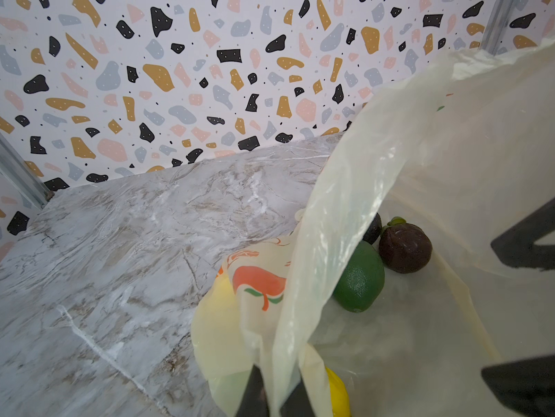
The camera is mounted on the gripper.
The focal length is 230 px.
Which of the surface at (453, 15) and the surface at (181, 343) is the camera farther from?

surface at (453, 15)

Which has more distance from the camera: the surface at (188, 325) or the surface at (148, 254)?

surface at (148, 254)

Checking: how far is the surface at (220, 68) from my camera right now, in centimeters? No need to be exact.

54

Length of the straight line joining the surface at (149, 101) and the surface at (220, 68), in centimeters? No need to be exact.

18

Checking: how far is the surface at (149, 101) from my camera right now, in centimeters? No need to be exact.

54

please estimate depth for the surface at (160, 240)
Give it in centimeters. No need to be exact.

41

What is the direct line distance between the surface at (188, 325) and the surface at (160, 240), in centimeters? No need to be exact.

17

